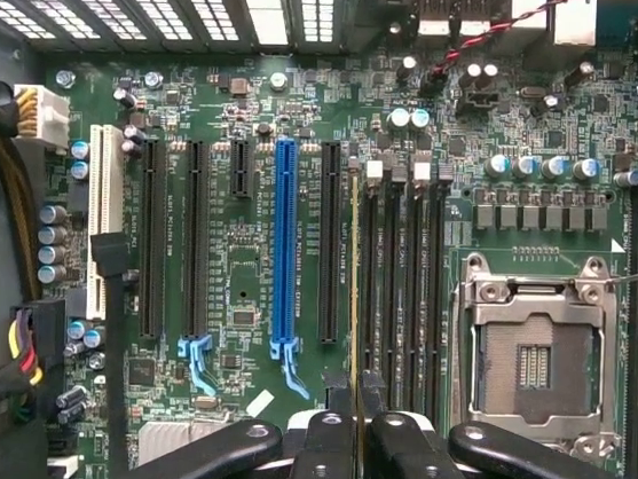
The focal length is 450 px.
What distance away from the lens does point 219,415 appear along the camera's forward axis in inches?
8.31

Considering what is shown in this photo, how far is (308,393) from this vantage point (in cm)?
19.6

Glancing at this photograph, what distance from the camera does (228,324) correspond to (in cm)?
21.1

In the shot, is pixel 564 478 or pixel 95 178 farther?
pixel 95 178

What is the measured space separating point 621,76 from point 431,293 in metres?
0.135

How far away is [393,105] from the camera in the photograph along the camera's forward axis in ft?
0.687

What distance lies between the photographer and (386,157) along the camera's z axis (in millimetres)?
204

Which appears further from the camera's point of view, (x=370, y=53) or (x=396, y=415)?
(x=370, y=53)

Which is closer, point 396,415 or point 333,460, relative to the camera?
point 333,460

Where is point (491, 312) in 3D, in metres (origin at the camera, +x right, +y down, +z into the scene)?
(0.078, 0.033, 0.203)

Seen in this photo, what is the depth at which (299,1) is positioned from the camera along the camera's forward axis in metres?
0.165

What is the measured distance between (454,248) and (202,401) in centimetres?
13.7

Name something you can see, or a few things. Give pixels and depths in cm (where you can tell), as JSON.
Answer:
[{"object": "socket", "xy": [534, 353], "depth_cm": 20.6}, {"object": "ram", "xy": [354, 268]}]

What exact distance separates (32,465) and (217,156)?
149 mm

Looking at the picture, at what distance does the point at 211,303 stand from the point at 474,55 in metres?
0.168

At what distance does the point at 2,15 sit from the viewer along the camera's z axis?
0.178m

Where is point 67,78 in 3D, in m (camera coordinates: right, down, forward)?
(-0.118, -0.075, 0.209)

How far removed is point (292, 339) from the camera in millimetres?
202
